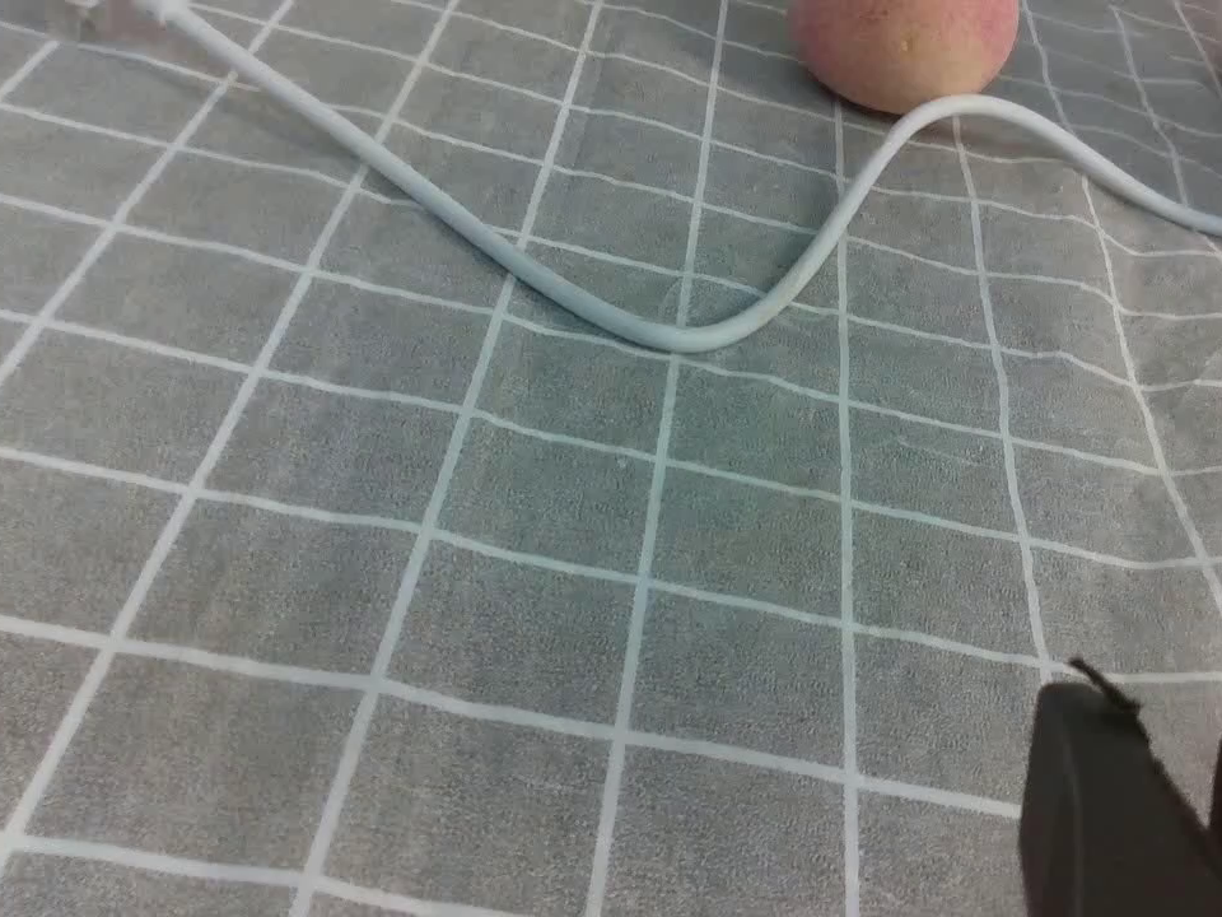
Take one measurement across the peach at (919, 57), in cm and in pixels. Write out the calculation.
Actual span ≈ 7.3 cm
Opposite edges: (798, 57), (1008, 57)
Span in the image = 1008 - 798 = 210 px
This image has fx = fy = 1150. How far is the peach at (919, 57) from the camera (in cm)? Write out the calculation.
Distance = focal length × actual span / span in the image = 1150 × 7.3 / 210 = 40.0 cm
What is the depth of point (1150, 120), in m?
0.48
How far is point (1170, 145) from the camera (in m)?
0.47
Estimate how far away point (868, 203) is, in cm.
38.5
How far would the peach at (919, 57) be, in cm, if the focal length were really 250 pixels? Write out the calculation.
Distance = focal length × actual span / span in the image = 250 × 7.3 / 210 = 8.7 cm
